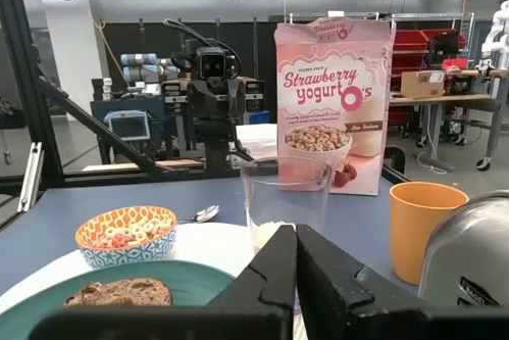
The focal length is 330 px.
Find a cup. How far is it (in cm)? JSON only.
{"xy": [409, 212], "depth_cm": 34.2}
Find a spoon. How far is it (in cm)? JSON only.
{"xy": [208, 213], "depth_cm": 55.2}
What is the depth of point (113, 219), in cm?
43.8
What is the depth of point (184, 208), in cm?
58.8
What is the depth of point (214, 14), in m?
4.561
